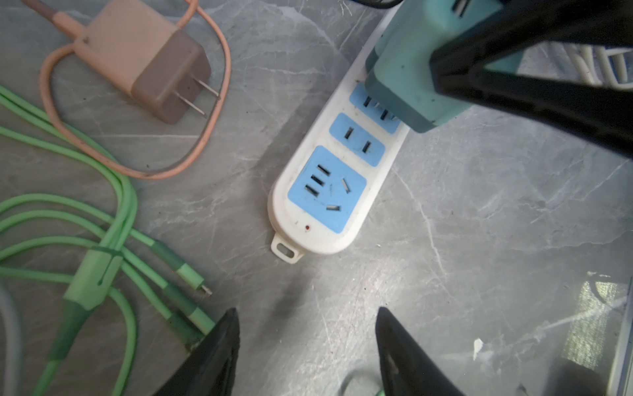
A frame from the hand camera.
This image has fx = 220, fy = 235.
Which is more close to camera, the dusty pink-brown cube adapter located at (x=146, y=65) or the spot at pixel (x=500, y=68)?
the spot at pixel (x=500, y=68)
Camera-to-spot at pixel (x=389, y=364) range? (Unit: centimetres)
8.2 centimetres
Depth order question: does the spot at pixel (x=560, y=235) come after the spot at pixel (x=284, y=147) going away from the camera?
yes
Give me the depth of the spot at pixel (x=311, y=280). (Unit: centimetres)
13.7 centimetres
